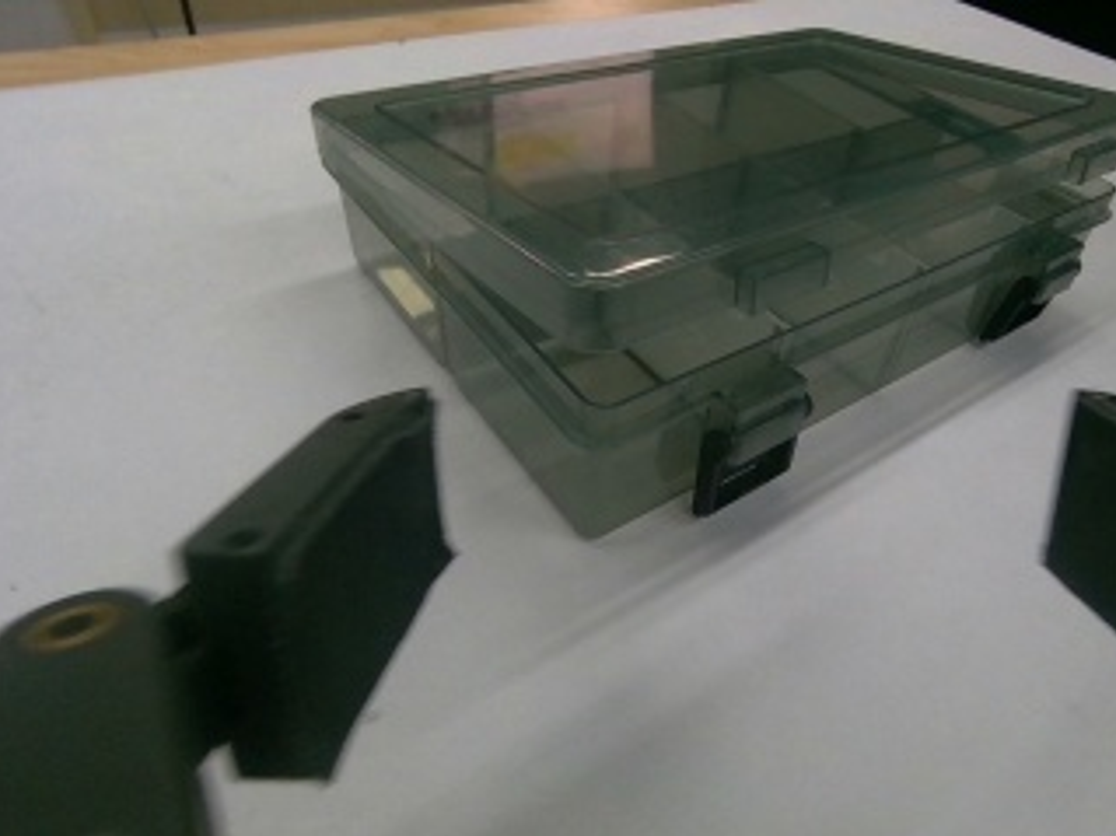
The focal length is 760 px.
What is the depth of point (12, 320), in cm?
19.5
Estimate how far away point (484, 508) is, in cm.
16.8
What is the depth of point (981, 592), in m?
0.168
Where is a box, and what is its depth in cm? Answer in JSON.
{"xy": [638, 285], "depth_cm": 12.9}
